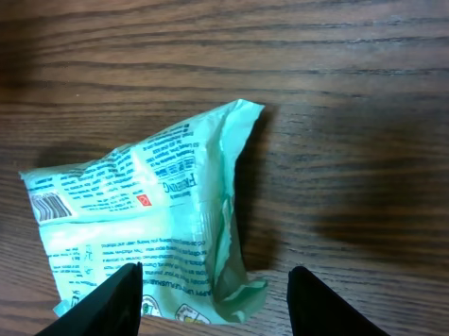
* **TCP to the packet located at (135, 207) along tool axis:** 2.7 cm.
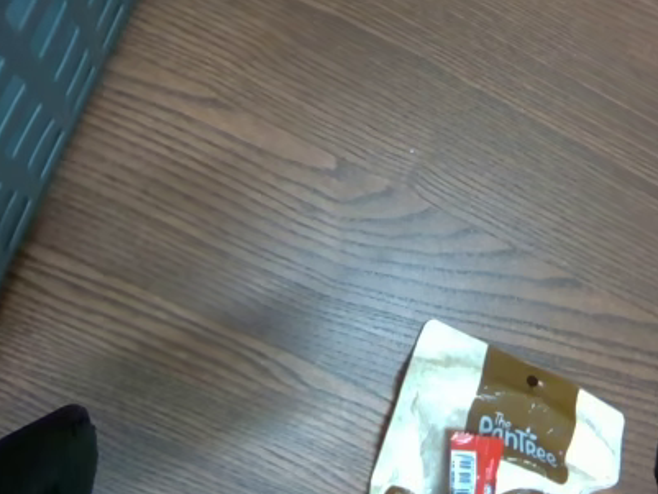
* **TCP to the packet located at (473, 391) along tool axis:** 18.2 cm.
